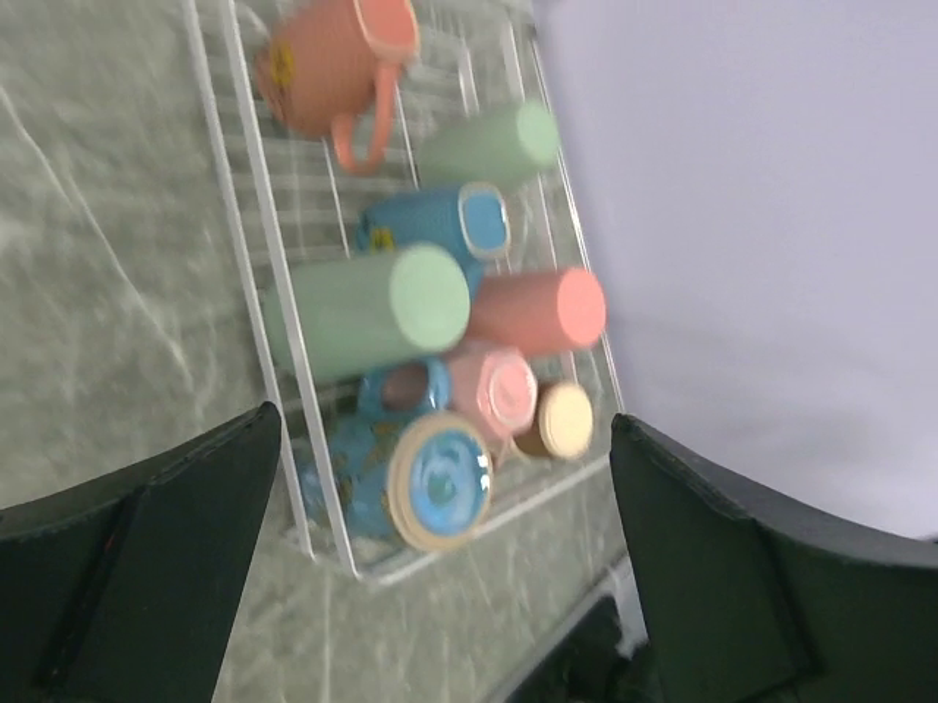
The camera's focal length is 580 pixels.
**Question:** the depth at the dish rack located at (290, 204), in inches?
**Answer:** Its depth is about 18in.

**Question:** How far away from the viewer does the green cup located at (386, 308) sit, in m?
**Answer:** It's roughly 0.31m from the lens.

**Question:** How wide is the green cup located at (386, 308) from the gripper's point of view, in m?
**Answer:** Just about 0.06m.

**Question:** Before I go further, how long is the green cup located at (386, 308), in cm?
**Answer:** That's around 10cm.

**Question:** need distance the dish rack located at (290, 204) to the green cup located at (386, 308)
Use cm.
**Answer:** ~20cm

